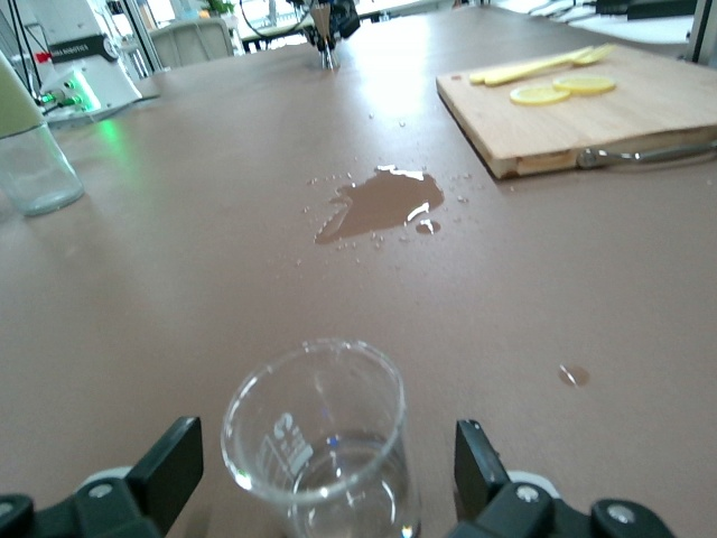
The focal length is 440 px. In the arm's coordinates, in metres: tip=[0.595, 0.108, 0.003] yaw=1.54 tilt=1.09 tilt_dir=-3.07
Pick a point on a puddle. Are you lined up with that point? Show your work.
Puddle: at (397, 196)
Where the gripper would land if lowered vertically: (338, 443)
Gap right in the picture ≈ 0.040 m
Gap up in the picture ≈ 0.218 m
Picture right, in the arm's axes = (cos(yaw), sin(yaw)) = (cos(1.54), sin(1.54)) = (0.031, 1.000)
Picture up, in the arm's axes = (-sin(yaw), cos(yaw)) = (-1.000, 0.031)
Move = gap right × picture right + gap up × picture up = 0.040 × (0.031, 1.000) + 0.218 × (-1.000, 0.031) = (-0.217, 0.047) m
Goal = tip + move = (0.595, 0.108) + (-0.217, 0.047) = (0.378, 0.155) m
Length of the move = √((-0.217)² + 0.047²) = 0.222 m
Lined up (within 0.02 m)? 0.222 ≥ 0.02, so no
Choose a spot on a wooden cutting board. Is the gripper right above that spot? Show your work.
Wooden cutting board: at (661, 107)
Where the gripper would land if lowered vertically: (338, 443)
Gap right in the picture ≈ 0.269 m
Gap up in the picture ≈ 0.266 m
Picture right, in the arm's axes = (cos(yaw), sin(yaw)) = (cos(1.54), sin(1.54)) = (0.031, 1.000)
Picture up, in the arm's axes = (-sin(yaw), cos(yaw)) = (-1.000, 0.031)
Move = gap right × picture right + gap up × picture up = 0.269 × (0.031, 1.000) + 0.266 × (-1.000, 0.031) = (-0.258, 0.277) m
Goal = tip + move = (0.595, 0.108) + (-0.258, 0.277) = (0.337, 0.385) m
Length of the move = √((-0.258)² + 0.277²) = 0.379 m
Lined up (within 0.02 m)? 0.379 ≥ 0.02, so no
